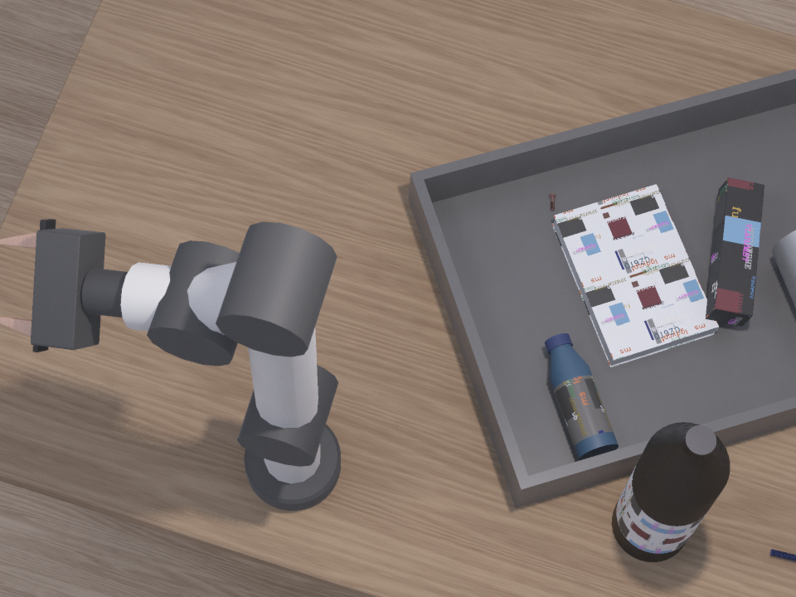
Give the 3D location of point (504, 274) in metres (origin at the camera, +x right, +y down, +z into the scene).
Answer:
(0.126, -0.028, 2.126)

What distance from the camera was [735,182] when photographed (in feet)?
6.904

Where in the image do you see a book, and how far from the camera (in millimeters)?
(633, 275), 2102 millimeters

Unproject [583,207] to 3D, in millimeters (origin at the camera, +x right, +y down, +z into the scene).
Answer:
(221, -108, 2134)

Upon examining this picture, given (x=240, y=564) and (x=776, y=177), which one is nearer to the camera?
(x=776, y=177)

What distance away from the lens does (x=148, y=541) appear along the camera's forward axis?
8.855 ft

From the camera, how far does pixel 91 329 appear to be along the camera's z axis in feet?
5.619

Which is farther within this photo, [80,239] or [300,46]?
[300,46]

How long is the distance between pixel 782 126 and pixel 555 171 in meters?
0.289

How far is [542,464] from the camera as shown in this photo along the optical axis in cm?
203.8

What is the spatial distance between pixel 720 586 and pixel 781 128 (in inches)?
23.00

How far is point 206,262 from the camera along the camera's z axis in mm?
1639

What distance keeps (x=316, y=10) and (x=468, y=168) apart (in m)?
0.322

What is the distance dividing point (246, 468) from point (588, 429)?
0.384 m

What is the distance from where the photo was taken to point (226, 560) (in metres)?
2.692

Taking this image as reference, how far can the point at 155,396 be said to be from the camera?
2060mm

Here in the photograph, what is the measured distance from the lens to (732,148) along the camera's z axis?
86.51 inches

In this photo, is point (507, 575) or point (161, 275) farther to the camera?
point (507, 575)
